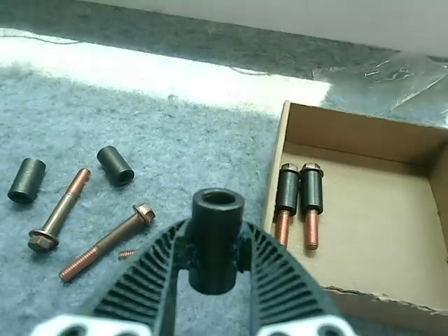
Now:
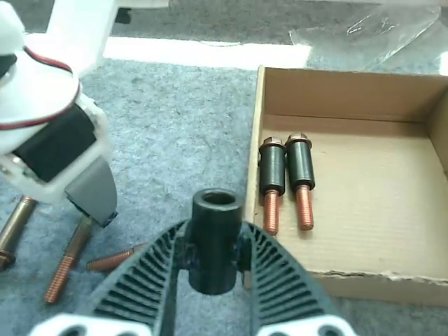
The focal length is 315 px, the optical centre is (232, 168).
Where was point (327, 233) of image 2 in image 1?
[329, 254]
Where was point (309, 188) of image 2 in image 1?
[317, 213]
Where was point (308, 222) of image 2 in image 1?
[313, 242]
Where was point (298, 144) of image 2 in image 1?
[311, 173]
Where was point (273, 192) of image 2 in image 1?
[285, 213]
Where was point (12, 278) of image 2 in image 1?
[54, 259]
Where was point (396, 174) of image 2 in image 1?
[396, 210]
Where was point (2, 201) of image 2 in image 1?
[48, 191]
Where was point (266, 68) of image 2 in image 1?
[291, 104]
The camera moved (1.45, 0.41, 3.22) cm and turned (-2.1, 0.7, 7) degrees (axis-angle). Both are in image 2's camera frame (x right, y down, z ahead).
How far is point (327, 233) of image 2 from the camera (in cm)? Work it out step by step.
Match in image 1: (329, 254)
Lens distortion: small
Without the rotation = (329, 254) rotated by (2.1, -0.7, -7) degrees = (333, 229)
Parallax in x = 333 - 327 = 6 px, too small to triangulate
Depth by eye ≈ 21.1 cm
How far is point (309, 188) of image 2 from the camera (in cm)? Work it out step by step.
Match in image 1: (317, 213)
Lens distortion: small
Without the rotation = (317, 213) rotated by (2.1, -0.7, -7) degrees = (317, 191)
Parallax in x = 317 - 309 = 8 px, too small to triangulate
Depth by eye ≈ 22.5 cm
